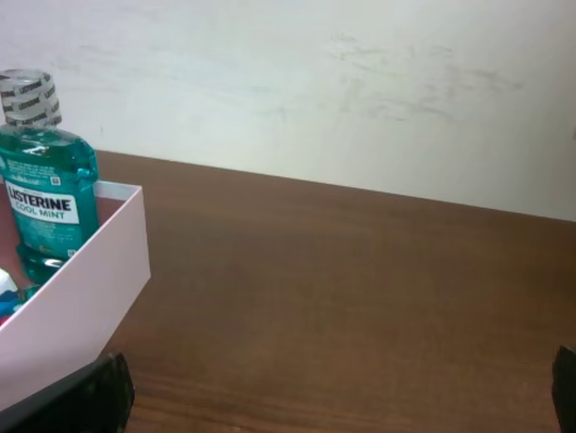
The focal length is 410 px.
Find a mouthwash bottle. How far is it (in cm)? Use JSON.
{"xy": [42, 156], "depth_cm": 28.2}
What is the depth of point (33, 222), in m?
0.311
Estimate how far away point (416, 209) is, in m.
0.594
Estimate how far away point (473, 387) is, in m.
0.318
